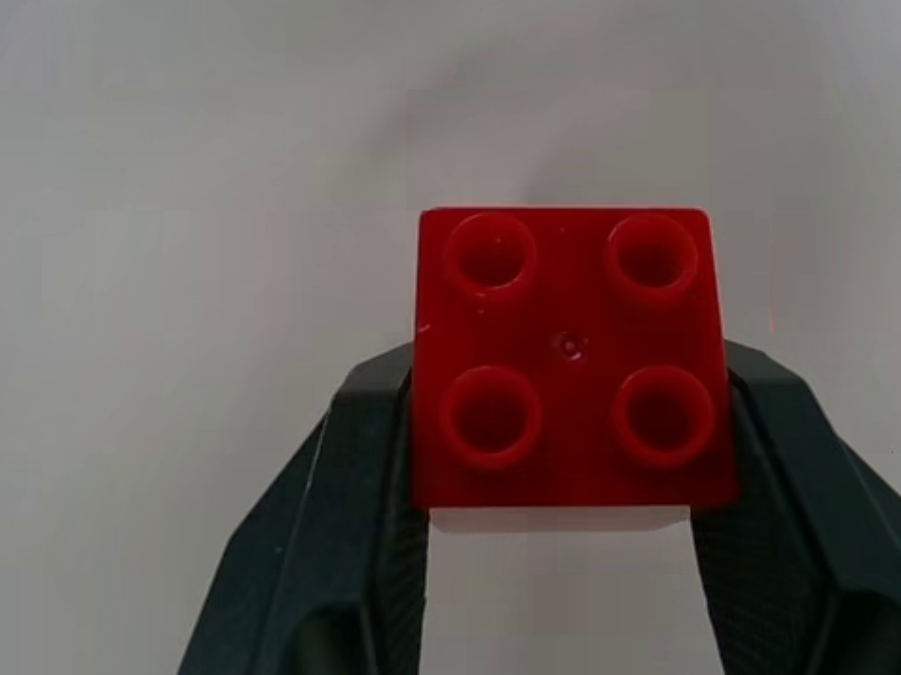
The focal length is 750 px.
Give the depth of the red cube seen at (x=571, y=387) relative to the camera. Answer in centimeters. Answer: Approximately 7.5 centimeters.
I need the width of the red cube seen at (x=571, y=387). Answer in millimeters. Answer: 32 millimeters wide.
